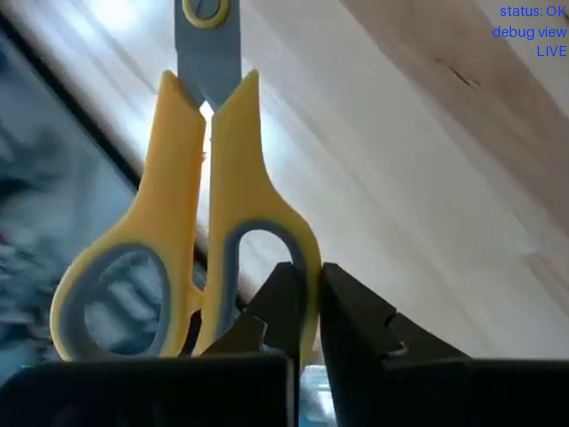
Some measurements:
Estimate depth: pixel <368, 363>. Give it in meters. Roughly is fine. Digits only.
0.06
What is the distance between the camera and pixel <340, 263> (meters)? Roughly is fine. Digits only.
0.30
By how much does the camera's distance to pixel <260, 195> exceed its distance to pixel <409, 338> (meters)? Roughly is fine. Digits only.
0.03
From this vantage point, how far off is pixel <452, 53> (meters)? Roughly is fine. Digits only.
0.17
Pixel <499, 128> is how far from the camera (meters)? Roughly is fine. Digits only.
0.18
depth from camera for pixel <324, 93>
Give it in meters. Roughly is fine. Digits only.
0.23
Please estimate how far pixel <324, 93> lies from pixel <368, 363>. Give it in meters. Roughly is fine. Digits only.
0.19
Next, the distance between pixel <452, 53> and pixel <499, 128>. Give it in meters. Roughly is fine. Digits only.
0.04
